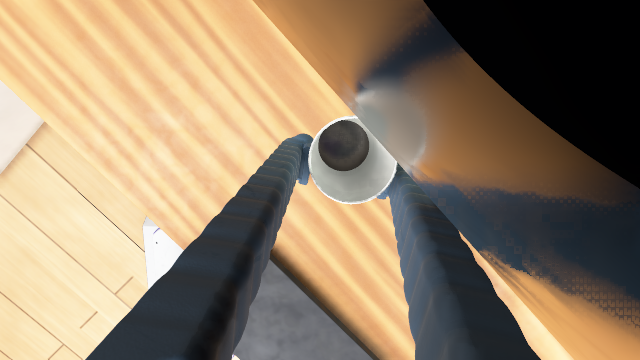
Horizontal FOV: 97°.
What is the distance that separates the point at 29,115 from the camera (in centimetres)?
115.4

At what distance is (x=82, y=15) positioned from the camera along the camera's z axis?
442mm

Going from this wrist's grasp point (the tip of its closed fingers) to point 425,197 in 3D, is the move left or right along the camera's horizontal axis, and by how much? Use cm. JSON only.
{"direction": "right", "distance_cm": 4.0}

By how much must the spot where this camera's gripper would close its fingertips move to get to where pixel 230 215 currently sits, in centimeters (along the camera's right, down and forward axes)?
(-6.4, 3.0, -18.4)

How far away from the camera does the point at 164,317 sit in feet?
0.212

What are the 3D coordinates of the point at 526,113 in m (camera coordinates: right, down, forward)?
(0.012, -0.004, 0.016)

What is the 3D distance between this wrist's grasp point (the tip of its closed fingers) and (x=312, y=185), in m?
0.188

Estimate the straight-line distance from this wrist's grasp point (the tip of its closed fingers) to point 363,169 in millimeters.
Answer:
31

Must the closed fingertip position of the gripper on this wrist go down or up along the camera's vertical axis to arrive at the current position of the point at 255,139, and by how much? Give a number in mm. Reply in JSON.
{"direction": "up", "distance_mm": 51}

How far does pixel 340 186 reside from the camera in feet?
0.908

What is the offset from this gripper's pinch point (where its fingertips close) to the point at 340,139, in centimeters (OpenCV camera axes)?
(-0.2, -3.3, 4.5)

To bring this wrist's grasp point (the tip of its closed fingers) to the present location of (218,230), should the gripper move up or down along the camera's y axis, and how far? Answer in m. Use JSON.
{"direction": "down", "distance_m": 0.034}

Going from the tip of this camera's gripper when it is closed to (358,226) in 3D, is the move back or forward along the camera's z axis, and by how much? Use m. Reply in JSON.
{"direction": "forward", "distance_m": 0.194}

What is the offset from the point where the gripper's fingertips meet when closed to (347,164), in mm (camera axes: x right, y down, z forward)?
(7, -4, 51)

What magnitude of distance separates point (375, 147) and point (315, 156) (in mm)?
68

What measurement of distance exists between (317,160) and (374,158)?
6.1 centimetres

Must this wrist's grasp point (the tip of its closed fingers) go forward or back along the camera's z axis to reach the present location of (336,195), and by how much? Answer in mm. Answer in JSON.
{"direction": "back", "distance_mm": 61}

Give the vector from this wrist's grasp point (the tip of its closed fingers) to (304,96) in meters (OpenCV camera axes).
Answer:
(-0.052, -0.117, 0.155)

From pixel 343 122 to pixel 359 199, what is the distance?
13.6 centimetres

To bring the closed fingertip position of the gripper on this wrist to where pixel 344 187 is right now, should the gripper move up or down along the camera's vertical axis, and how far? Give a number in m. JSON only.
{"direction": "down", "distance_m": 0.023}
